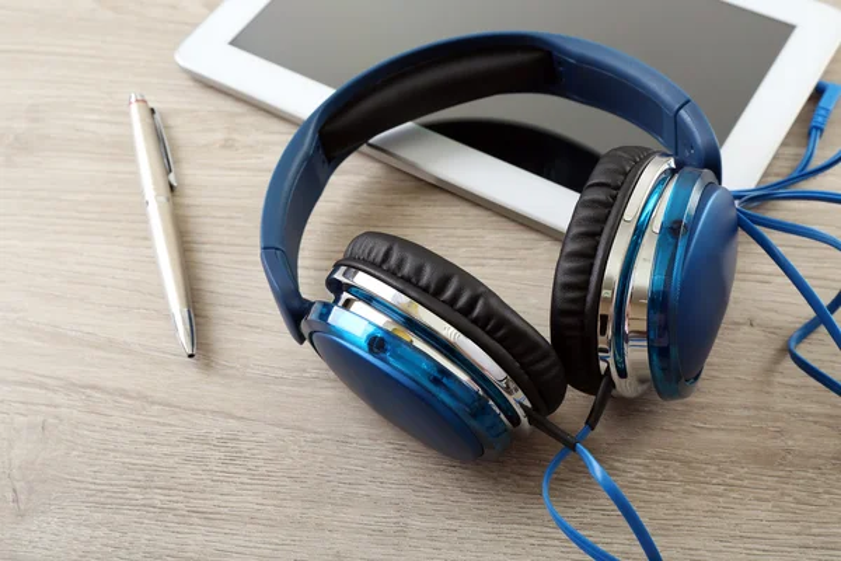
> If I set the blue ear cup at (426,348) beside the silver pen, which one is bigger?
The silver pen.
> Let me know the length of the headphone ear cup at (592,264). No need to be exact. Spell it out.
Three inches.
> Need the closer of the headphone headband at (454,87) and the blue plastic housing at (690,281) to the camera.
The blue plastic housing.
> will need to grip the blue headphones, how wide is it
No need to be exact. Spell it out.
Seven inches.
